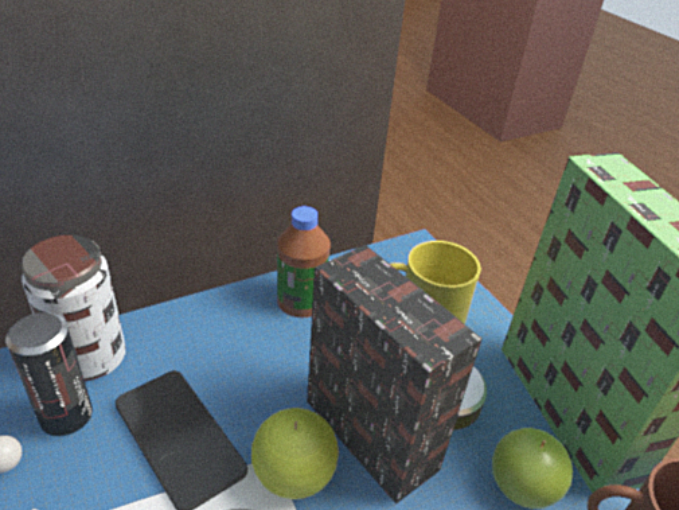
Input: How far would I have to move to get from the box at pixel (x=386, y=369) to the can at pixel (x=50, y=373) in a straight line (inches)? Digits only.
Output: 12.3
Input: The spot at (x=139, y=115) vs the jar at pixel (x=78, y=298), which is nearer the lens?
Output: jar at pixel (x=78, y=298)
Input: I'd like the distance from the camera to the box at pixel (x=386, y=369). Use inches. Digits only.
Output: 20.2
